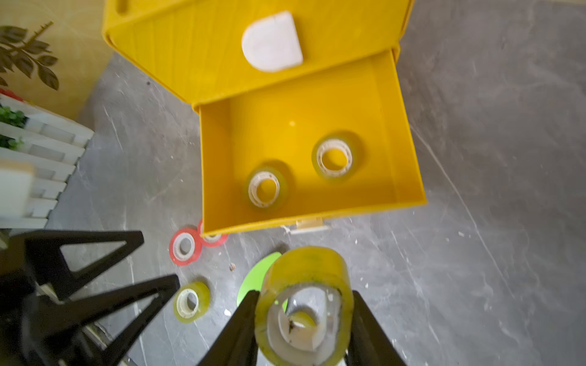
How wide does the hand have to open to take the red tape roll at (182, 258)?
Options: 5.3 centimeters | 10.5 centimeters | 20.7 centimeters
5.3 centimeters

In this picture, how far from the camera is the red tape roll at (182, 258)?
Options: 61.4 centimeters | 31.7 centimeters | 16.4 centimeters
31.7 centimeters

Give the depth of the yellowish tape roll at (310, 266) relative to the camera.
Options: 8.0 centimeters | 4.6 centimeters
8.0 centimeters

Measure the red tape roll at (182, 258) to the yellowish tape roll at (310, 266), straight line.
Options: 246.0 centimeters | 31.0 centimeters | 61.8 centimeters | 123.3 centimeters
31.0 centimeters

